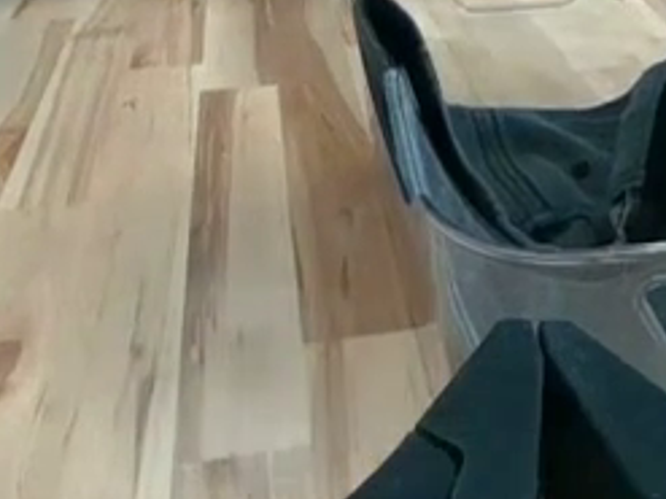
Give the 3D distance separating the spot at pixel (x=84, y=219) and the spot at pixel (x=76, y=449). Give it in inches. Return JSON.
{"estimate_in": 5.5}

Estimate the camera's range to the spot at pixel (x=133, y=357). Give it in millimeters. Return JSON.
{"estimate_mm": 334}

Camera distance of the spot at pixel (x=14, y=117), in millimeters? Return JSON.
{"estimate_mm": 502}

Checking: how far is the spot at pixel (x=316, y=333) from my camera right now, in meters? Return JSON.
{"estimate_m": 0.336}

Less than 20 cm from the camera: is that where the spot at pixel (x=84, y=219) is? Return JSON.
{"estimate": false}

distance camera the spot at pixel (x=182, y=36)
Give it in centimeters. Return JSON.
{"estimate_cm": 59.0}

